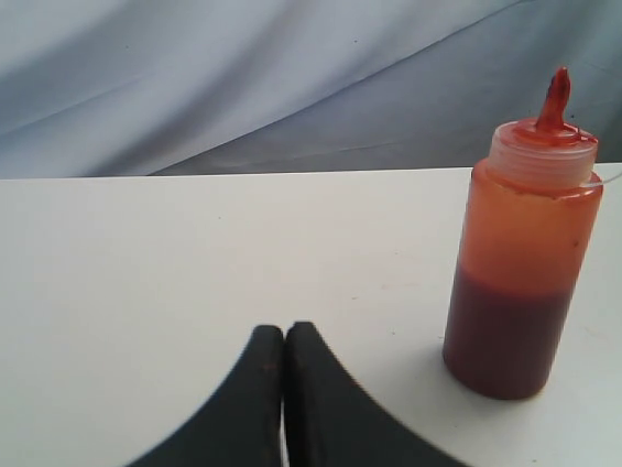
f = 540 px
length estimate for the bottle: 204 millimeters
